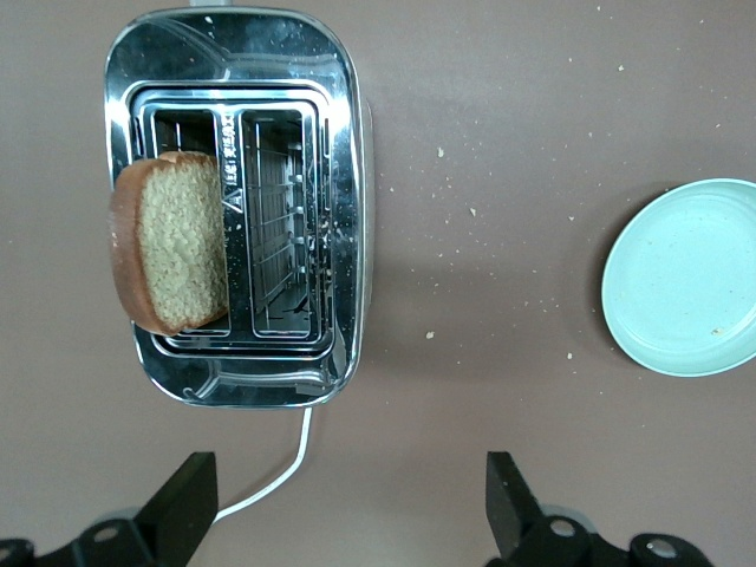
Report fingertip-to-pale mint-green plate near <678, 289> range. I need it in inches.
It measures 17.2 in.
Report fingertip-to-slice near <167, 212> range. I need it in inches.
It measures 6.8 in.
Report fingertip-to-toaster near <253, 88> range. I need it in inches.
It measures 8.2 in.
